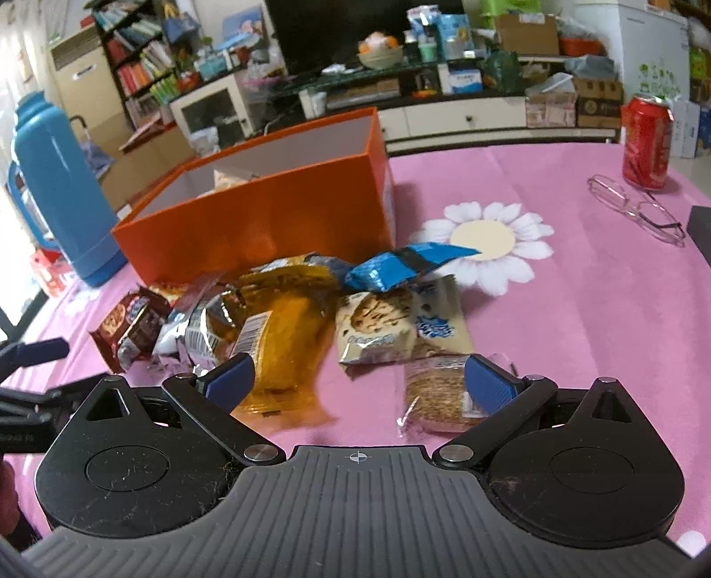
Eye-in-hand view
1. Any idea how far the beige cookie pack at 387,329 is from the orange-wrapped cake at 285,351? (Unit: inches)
It's about 2.6 in.
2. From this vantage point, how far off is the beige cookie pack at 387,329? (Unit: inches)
Somewhere near 8.2 in.
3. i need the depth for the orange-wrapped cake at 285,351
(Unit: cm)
Its depth is about 19.7 cm.
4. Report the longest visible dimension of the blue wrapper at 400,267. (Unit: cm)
My estimate is 8.5 cm.
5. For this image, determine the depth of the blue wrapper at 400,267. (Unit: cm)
Estimated at 20.6 cm.
